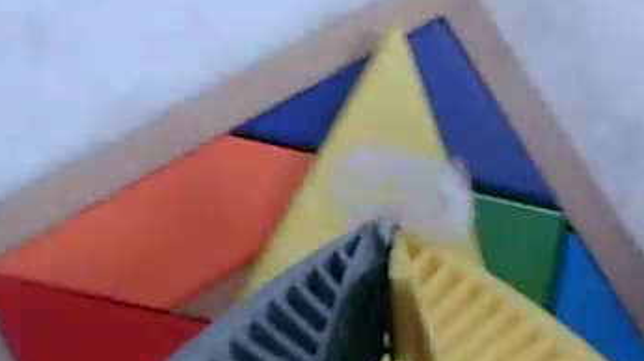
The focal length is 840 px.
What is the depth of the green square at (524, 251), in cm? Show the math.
Actual size: about 1.6 cm
Edge pixels: (479, 245), (558, 257)
Size in the image = sqrt((558 - 479)^2 + (257 - 245)^2) = 80 px
Depth = focal length * actual size / size in the image = 840 * 1.6 / 80 = 16.8 cm
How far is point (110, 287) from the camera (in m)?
0.156
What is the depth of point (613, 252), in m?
0.170
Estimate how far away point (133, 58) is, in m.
0.178
